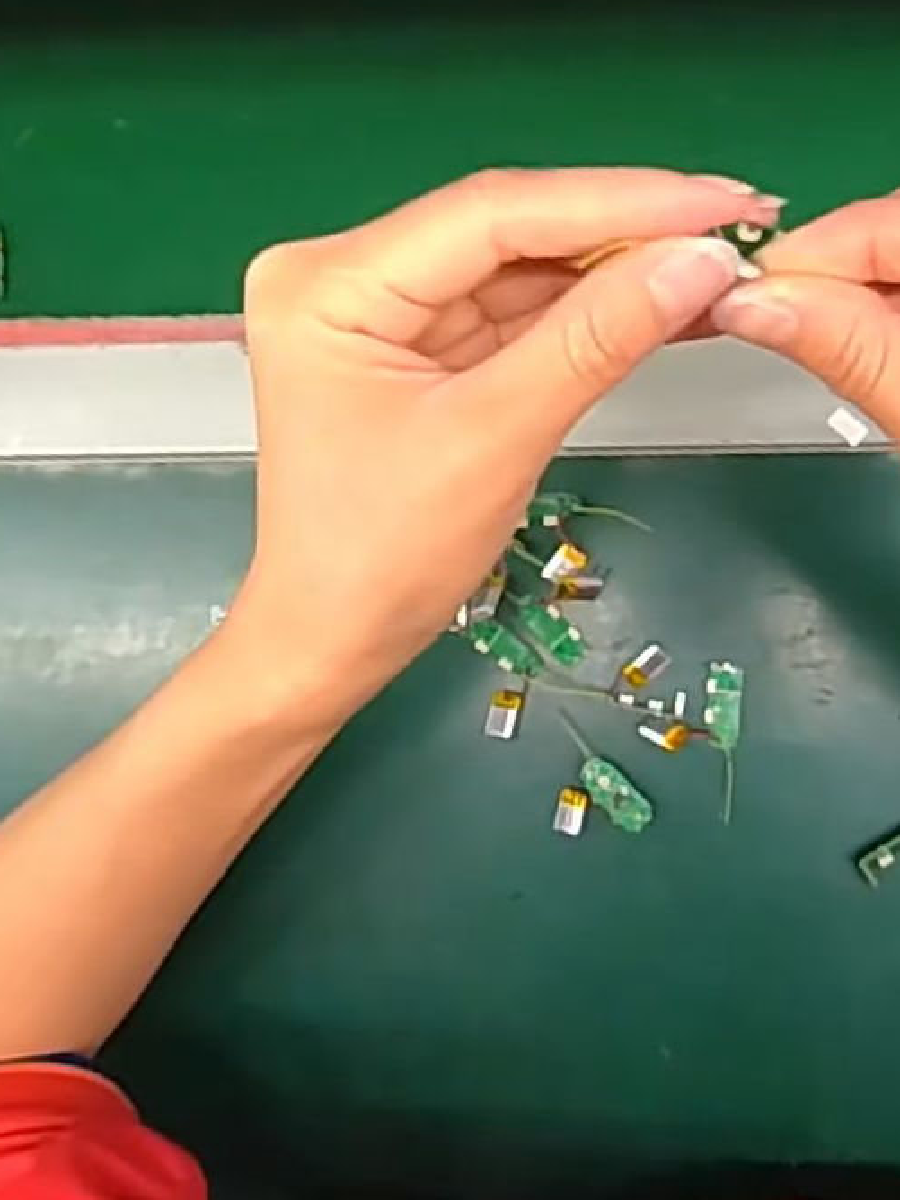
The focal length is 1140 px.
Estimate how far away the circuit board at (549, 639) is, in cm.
38.4
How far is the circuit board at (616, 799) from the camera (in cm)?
37.9
